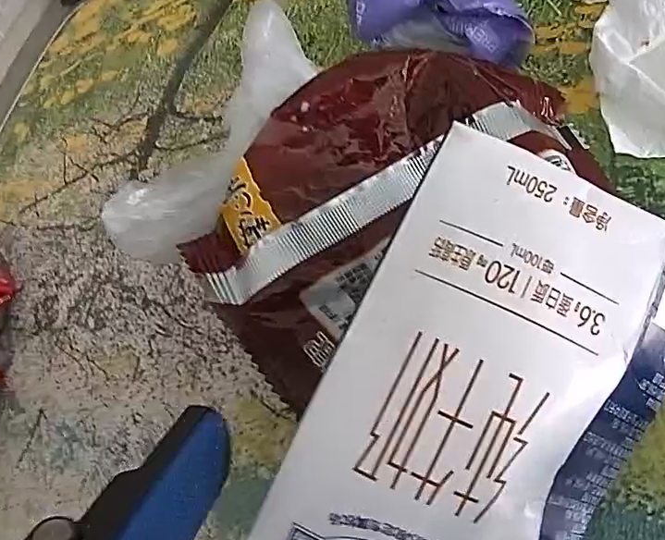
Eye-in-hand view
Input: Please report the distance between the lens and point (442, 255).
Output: Roughly 10.6 centimeters
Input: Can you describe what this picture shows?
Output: A printed carton, a shiny food wrapper and other crumpled packaging lie on a colourful patterned surface, with part of a gripper-like tool at the lower left.
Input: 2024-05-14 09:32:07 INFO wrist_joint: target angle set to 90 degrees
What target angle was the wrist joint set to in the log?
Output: 90 degrees
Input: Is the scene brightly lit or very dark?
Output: Brightly lit
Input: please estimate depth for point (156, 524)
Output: Roughly 8.4 centimeters
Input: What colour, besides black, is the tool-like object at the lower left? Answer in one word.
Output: Blue
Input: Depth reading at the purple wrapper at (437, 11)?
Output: Roughly 17.4 centimeters
